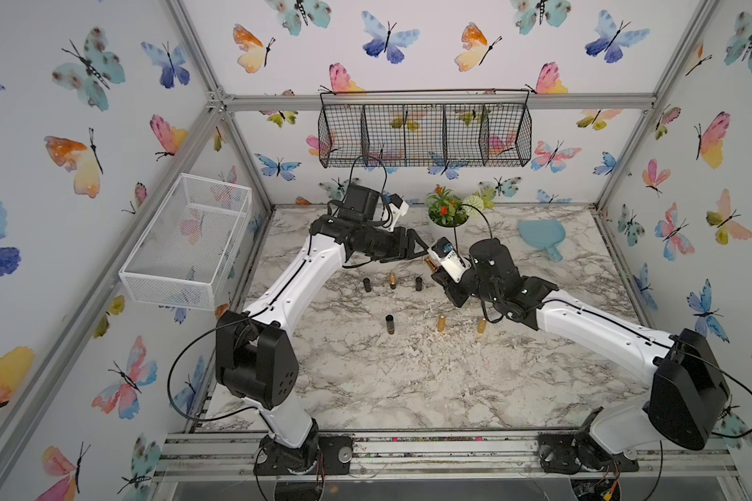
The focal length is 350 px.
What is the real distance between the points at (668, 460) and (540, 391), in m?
0.281
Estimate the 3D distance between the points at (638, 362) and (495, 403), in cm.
43.9
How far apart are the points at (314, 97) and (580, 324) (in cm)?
84.3
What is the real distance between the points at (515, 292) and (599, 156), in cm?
74.8
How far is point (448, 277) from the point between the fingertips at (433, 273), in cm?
9.7
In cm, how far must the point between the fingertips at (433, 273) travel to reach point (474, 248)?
18.9
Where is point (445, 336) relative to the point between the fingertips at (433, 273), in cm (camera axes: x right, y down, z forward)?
3.6, 18.0, 11.9
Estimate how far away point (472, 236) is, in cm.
115.4
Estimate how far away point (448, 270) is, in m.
0.714
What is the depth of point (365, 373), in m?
0.875
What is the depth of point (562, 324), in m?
0.544
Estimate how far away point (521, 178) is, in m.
1.204
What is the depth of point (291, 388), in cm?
50.7
